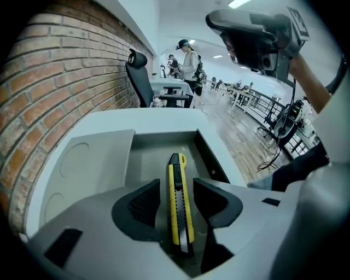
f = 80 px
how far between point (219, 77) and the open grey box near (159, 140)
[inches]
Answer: 249.6 in.
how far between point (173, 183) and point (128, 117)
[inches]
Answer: 11.1 in.
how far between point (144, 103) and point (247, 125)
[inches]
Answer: 115.4 in.
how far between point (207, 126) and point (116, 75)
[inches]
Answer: 31.4 in.
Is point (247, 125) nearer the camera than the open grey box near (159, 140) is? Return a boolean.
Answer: False
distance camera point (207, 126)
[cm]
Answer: 27.1 cm.
